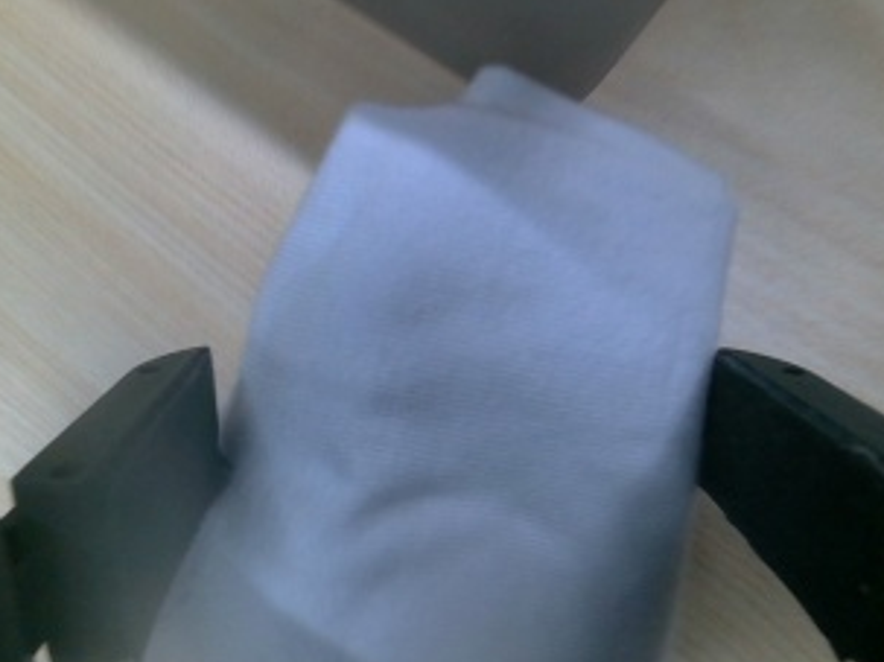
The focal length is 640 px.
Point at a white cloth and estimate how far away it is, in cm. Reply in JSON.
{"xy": [439, 546], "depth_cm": 8.6}
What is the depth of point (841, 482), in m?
0.068
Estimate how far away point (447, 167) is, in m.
0.086
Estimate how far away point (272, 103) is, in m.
0.131
